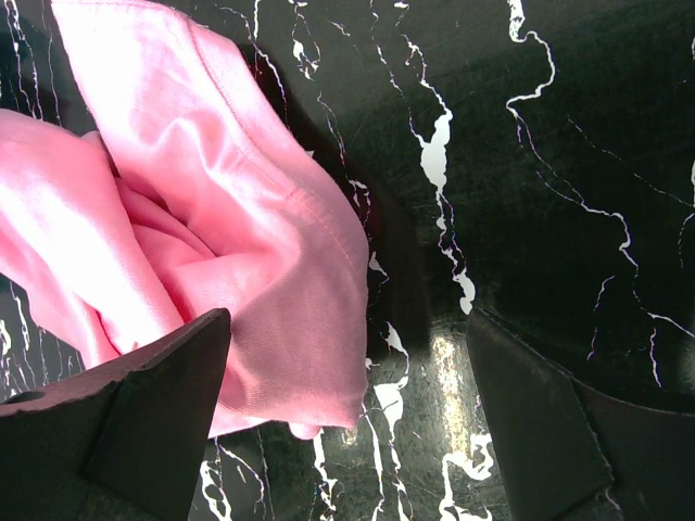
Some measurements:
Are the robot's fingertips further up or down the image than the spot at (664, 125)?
down
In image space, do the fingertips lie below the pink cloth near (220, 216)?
yes
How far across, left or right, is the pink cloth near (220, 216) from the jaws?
left: 5.6 cm
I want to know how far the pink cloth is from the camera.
approx. 18.9 cm
